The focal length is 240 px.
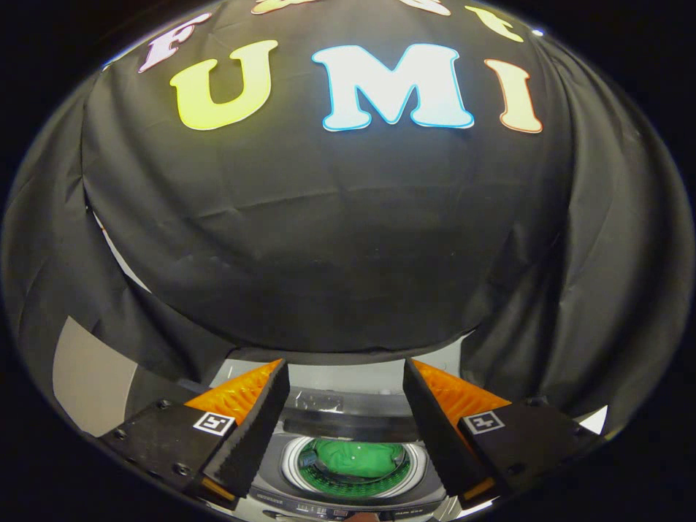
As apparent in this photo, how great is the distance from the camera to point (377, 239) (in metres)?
0.671

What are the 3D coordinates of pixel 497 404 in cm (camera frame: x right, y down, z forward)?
(6.9, 7.5, 7.4)

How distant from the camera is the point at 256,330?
3.279 feet

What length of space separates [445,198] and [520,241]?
1.284 feet

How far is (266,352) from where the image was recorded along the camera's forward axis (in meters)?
1.158

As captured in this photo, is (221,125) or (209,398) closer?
(209,398)

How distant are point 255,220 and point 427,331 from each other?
0.900 metres

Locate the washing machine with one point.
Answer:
(345,495)

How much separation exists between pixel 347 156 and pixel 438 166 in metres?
0.227

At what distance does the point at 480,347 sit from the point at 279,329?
93.3 centimetres

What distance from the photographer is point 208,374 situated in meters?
1.052

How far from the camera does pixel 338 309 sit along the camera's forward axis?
881 millimetres

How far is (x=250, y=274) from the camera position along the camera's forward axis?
77.9 cm

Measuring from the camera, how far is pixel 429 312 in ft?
3.012

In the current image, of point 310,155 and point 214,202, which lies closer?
point 310,155

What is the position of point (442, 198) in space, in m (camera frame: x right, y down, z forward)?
(0.248, -0.191, 0.583)

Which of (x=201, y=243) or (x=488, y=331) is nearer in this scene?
(x=201, y=243)

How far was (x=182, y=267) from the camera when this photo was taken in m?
0.740
